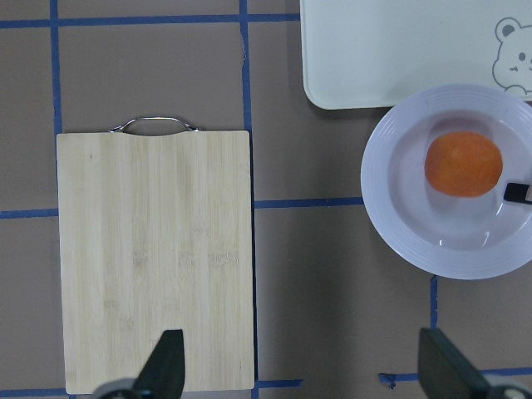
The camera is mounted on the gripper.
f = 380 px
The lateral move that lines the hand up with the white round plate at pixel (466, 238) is 246 millimetres right.
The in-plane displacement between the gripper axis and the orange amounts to 210 millimetres right and 74 millimetres up.
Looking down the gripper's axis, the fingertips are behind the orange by 285 millimetres.
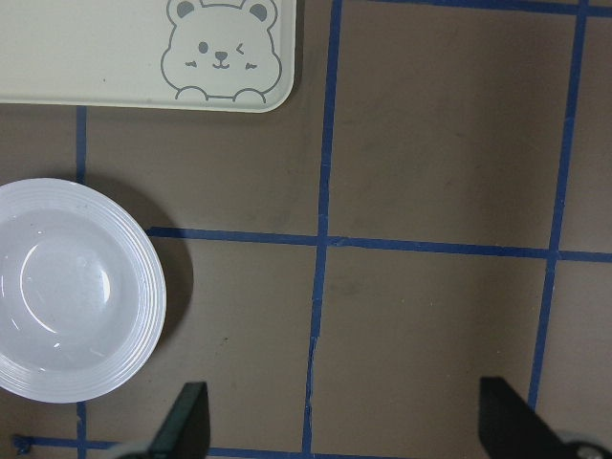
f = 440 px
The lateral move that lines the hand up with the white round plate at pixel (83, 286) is 241 millimetres left.
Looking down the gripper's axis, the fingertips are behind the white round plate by 289 millimetres.
